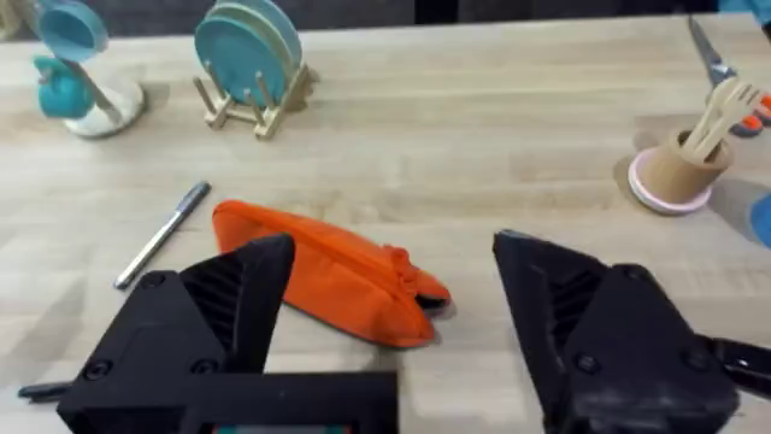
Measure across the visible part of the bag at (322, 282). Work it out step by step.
True size: about 8.6 cm
Edge pixels: (311, 316), (341, 228)
Size in the image = sqrt((341 - 311)^2 + (316 - 228)^2) = 93 px
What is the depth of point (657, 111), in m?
0.533
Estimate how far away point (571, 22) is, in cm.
61.7
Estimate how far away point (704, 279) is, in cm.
43.1
